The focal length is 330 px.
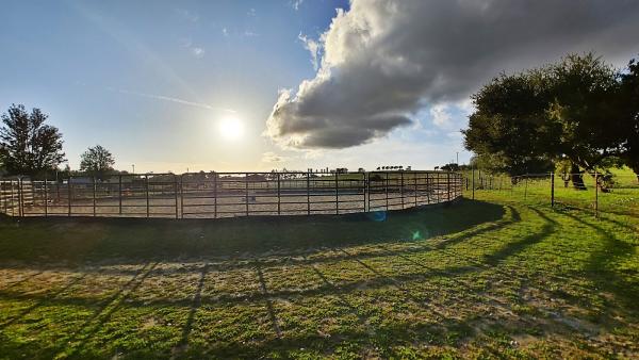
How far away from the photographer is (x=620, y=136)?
21969mm

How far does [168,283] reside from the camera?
644 centimetres

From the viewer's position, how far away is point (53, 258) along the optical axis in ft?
29.1

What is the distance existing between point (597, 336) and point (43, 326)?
727 centimetres

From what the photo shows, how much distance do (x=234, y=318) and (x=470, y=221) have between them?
37.1 feet

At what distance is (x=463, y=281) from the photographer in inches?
238

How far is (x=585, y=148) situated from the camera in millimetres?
24453

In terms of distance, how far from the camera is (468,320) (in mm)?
4523

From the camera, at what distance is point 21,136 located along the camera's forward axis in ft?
145

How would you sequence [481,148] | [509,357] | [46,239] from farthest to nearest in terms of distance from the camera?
[481,148] > [46,239] > [509,357]

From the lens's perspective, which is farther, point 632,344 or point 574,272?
point 574,272

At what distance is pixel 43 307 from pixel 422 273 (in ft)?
21.9

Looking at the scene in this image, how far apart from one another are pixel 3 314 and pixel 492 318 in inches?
286

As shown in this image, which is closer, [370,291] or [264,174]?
[370,291]

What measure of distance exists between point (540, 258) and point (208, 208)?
1606 centimetres

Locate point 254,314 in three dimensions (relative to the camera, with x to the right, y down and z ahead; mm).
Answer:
(-960, 1975, 4848)

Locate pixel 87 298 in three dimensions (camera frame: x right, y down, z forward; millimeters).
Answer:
(-3989, 2045, 5695)

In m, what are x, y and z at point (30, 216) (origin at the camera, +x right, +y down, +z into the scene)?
(-11.60, 1.47, 13.27)

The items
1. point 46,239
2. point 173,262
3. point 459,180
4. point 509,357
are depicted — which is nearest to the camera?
point 509,357

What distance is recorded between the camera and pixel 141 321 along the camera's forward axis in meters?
4.70

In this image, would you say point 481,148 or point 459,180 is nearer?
point 459,180

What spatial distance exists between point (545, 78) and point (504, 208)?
1940cm

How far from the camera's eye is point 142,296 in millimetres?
5742
